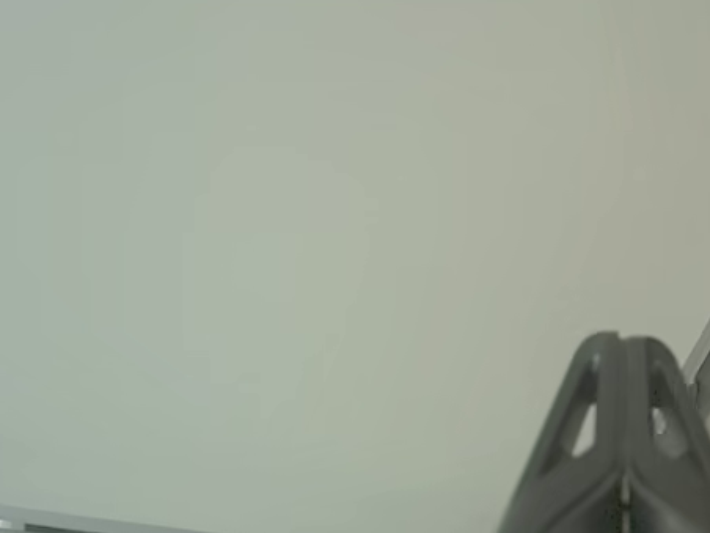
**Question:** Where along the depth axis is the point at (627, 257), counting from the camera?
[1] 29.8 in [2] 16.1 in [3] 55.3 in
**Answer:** 1

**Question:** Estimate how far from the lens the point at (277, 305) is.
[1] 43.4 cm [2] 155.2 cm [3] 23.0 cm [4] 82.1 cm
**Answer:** 4

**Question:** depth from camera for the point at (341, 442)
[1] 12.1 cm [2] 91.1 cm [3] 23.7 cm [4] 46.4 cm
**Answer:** 2

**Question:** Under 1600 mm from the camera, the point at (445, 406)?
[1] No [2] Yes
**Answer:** 2

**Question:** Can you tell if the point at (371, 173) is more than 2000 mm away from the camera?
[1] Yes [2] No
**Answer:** 2

